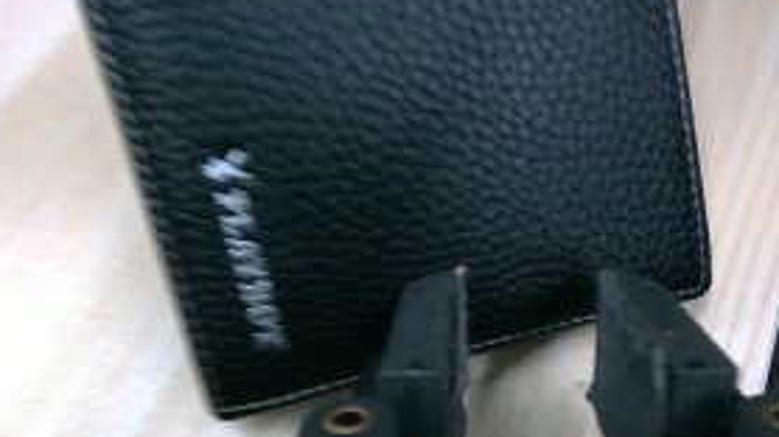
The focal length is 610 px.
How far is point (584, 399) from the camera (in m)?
0.12
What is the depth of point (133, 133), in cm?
9.9
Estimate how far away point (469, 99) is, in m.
0.11
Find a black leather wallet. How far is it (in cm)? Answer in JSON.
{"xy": [404, 113], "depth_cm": 11.0}
